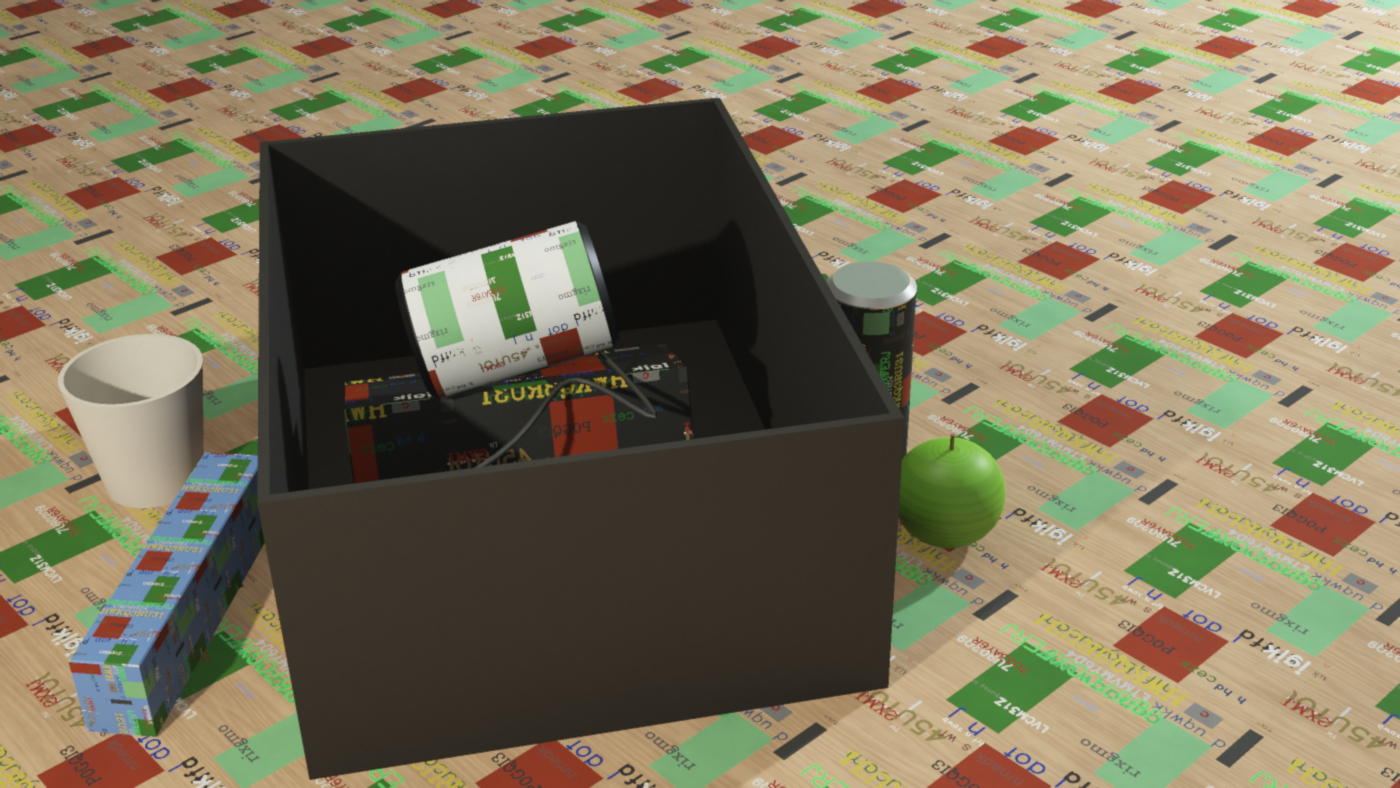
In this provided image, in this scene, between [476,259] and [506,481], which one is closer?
[506,481]

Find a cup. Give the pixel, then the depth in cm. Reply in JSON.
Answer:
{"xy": [142, 432], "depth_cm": 101.5}

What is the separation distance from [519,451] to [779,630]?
20.5 cm

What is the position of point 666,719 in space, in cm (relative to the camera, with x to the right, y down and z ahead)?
(-1.7, 16.7, 88.6)

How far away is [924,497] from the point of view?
3.201 feet

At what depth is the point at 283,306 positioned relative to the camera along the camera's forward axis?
1042mm

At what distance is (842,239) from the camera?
4.396 feet

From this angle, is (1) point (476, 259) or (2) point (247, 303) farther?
(2) point (247, 303)

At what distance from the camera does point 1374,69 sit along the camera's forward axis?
161.5 cm

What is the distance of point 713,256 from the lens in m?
1.20

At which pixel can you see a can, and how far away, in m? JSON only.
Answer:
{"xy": [506, 310], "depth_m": 0.929}

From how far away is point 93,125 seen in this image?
1.55 meters

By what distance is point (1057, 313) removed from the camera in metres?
1.24

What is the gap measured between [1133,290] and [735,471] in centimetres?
55.5

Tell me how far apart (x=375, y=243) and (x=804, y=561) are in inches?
17.22

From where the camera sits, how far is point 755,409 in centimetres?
113.1

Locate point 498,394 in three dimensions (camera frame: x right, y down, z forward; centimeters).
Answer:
(-11.4, 0.0, 97.9)

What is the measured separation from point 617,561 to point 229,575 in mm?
268

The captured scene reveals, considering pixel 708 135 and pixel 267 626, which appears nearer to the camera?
pixel 267 626
